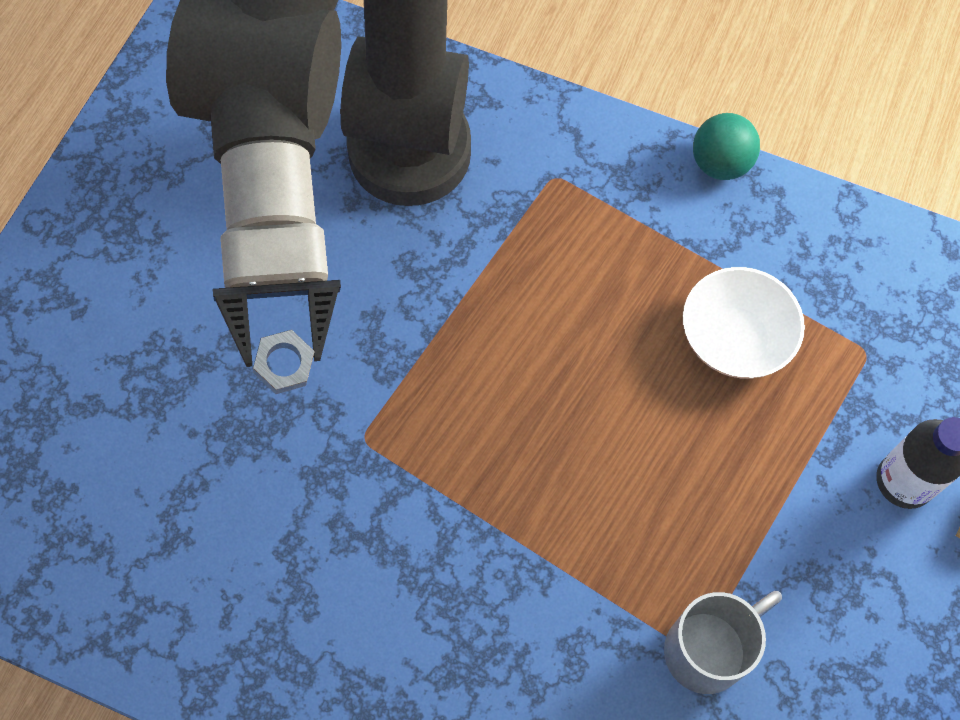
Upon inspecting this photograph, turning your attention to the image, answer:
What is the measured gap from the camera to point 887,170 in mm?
2058

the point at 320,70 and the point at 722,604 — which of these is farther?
the point at 722,604

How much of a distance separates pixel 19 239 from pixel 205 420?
0.907 ft

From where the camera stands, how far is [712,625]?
109.7 centimetres

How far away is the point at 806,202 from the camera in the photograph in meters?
1.27

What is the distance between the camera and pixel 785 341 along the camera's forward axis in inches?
46.84

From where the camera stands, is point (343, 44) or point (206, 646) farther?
point (343, 44)

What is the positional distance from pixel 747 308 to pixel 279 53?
0.55 m

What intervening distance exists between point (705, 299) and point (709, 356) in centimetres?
5.7

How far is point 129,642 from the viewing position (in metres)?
1.09

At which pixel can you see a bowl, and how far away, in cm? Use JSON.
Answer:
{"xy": [743, 322], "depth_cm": 121.1}

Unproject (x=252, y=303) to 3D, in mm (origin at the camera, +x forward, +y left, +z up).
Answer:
(1217, 222, 55)

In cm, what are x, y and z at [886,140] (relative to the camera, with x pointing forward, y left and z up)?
(208.0, -67.7, 36.6)

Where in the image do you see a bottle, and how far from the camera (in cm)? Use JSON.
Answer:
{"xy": [921, 464], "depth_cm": 106.4}

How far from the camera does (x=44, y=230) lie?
1.25 m

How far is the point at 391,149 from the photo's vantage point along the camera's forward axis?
121.6 cm

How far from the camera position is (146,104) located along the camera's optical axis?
4.281ft

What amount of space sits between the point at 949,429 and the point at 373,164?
0.59 meters

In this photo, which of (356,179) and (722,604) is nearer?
(722,604)
